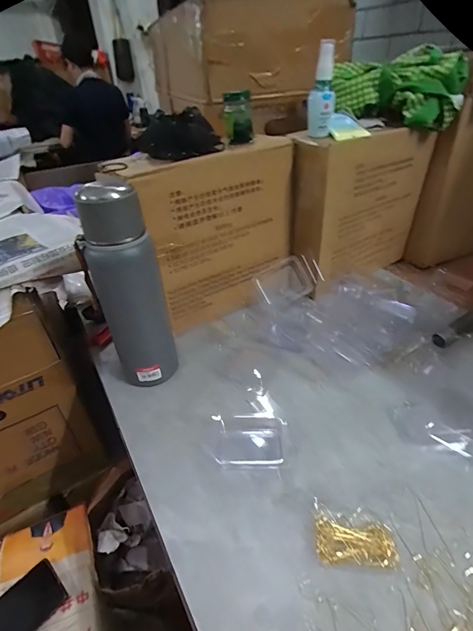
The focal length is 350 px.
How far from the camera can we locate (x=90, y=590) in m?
0.54

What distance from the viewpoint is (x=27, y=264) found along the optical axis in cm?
47.3

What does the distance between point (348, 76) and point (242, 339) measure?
19.62 inches

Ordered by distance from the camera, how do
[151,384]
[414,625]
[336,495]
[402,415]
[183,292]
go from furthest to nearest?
1. [183,292]
2. [151,384]
3. [402,415]
4. [336,495]
5. [414,625]

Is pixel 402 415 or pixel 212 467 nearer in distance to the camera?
pixel 212 467

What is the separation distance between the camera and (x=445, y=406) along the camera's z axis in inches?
17.64

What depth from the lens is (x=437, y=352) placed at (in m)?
0.52

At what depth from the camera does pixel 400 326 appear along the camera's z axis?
55.0cm

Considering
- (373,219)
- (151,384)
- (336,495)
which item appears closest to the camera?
(336,495)

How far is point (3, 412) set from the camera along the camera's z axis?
1.878 ft

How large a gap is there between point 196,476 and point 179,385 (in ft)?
0.49

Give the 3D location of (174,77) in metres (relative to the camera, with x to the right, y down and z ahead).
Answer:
(-0.164, -0.632, 0.929)

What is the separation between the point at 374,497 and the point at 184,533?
0.20m

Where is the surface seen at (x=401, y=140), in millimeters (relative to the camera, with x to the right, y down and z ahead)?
(282, -300, 593)

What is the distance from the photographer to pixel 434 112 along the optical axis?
1.854 feet

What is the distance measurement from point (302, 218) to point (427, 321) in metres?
0.27

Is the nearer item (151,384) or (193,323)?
(151,384)

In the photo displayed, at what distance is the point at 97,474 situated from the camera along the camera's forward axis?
759mm

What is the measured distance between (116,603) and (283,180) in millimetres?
743

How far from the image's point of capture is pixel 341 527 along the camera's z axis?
13.02 inches

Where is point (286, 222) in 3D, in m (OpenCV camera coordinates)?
(0.089, -0.165, 0.616)

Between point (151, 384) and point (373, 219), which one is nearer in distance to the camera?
point (151, 384)

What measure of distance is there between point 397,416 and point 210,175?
420 mm
